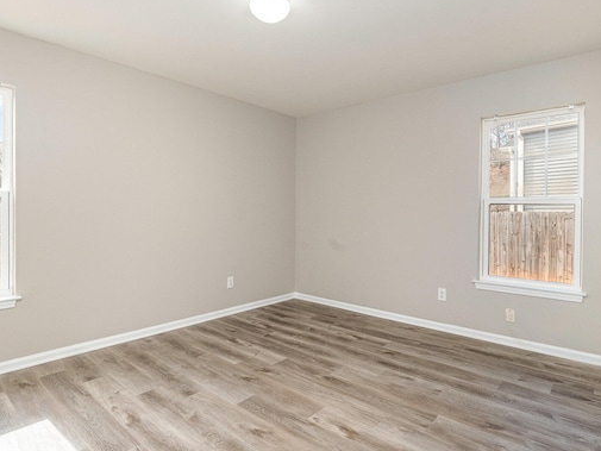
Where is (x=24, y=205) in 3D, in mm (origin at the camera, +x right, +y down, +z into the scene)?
(-2133, -158, 2857)

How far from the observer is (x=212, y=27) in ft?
8.72

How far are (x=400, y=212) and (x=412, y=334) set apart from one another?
4.33ft

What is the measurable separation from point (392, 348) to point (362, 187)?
1.94 metres

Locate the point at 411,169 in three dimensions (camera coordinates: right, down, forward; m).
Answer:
(1.22, -0.62, 4.03)

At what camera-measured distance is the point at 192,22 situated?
2.58 meters

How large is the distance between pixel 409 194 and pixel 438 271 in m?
0.88

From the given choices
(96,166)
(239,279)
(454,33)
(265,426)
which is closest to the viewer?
(265,426)

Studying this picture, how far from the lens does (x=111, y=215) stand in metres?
3.35

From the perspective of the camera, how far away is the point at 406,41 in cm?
282

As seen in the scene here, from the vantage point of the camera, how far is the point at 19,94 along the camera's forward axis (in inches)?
110

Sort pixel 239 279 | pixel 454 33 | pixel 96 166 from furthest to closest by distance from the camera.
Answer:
pixel 239 279 → pixel 96 166 → pixel 454 33

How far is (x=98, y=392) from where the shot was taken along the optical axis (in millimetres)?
2508

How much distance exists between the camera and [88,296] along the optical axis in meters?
3.24

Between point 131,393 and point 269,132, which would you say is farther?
point 269,132

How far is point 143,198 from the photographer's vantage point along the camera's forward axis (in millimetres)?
3561

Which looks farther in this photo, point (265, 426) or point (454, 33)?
point (454, 33)

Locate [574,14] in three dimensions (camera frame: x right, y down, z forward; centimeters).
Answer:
(184, -141, 243)

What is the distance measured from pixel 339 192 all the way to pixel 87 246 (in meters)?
2.85

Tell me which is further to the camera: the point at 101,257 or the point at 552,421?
the point at 101,257

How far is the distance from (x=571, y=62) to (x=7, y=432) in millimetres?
4744

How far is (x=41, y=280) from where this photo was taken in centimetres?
296

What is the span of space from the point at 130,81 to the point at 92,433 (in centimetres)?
288
